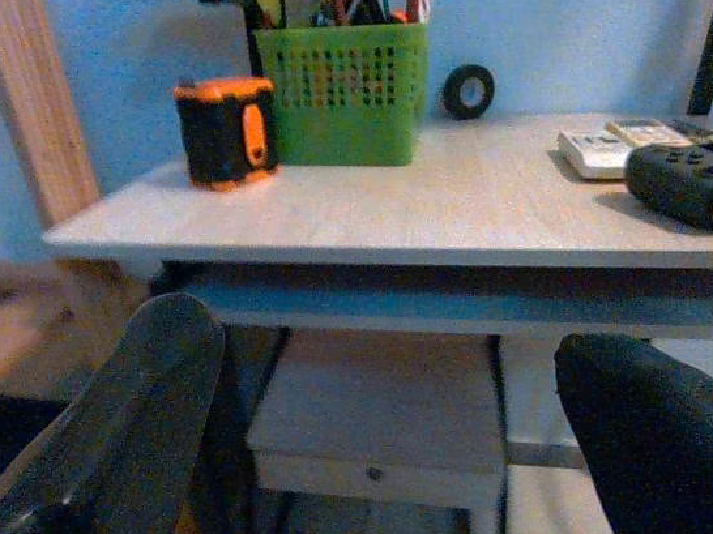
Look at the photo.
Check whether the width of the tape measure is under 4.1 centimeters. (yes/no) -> no
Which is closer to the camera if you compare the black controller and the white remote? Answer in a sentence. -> Looking at the black controller and the white remote, what sits nearer the lens is the black controller.
